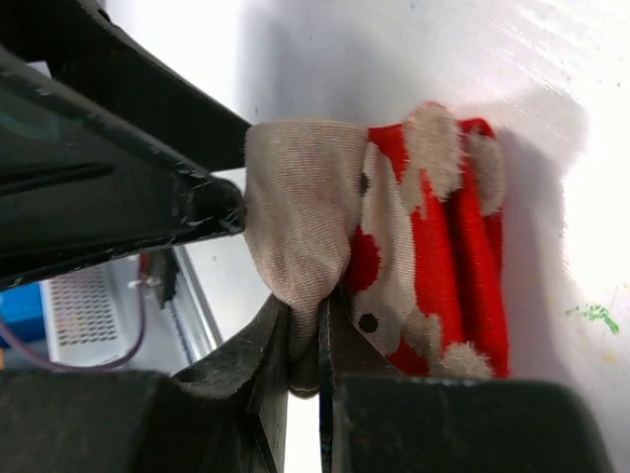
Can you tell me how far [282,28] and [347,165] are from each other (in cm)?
8.8

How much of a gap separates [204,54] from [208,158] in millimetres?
116

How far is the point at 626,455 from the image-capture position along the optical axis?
0.277 feet

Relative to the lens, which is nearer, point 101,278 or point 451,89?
point 451,89

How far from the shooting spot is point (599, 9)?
7.8 cm

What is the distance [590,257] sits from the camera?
0.281 feet

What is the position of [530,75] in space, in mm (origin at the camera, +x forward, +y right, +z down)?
(91, 47, -35)

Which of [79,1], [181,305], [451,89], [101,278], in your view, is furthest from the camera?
[101,278]

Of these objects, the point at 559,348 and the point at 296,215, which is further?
the point at 296,215

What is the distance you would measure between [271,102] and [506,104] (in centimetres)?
11.8

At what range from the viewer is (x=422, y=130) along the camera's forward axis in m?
0.10

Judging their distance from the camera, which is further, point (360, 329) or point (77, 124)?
point (360, 329)

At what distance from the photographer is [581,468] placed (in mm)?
29

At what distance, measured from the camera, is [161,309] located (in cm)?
43.8

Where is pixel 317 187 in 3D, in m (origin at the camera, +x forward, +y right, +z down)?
(0.122, 0.001, -0.014)

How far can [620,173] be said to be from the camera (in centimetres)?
7.9

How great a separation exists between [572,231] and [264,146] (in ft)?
0.27

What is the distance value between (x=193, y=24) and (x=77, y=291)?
0.58 m

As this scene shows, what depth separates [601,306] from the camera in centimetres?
8.5

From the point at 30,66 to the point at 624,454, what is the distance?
0.503 feet

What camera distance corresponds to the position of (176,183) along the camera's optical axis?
0.11 m

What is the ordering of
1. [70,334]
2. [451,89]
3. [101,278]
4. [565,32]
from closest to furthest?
1. [565,32]
2. [451,89]
3. [70,334]
4. [101,278]

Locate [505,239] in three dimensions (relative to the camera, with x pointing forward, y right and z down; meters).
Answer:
(0.102, 0.046, 0.001)
